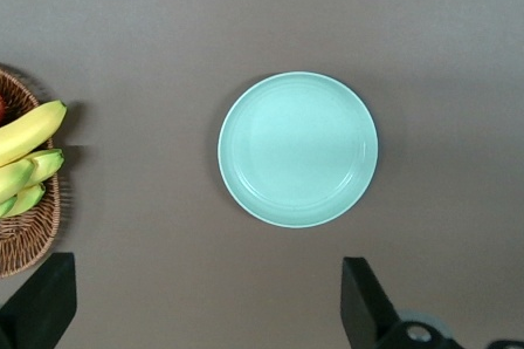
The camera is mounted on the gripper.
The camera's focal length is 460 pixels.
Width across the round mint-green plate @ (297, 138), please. 19.8 centimeters.
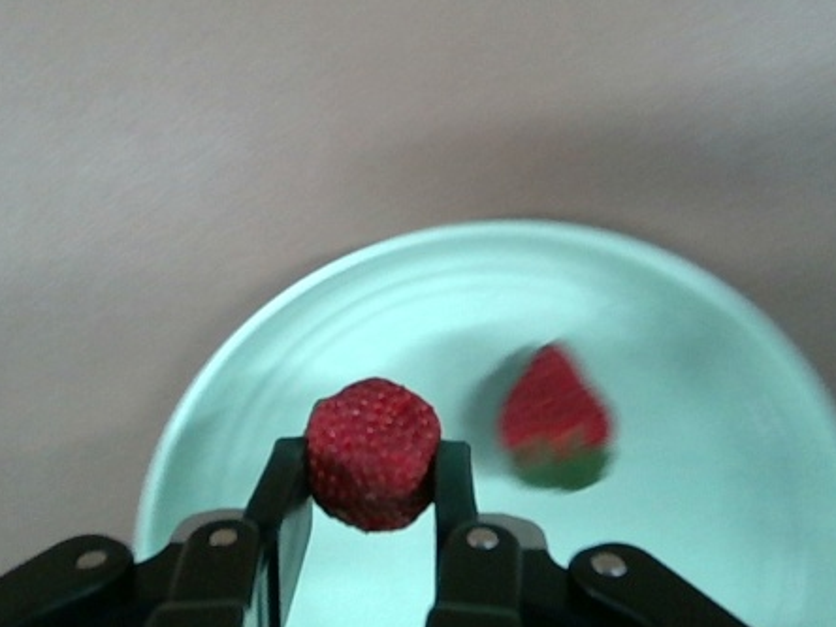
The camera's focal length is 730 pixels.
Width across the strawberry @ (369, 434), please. 2.6 centimeters.
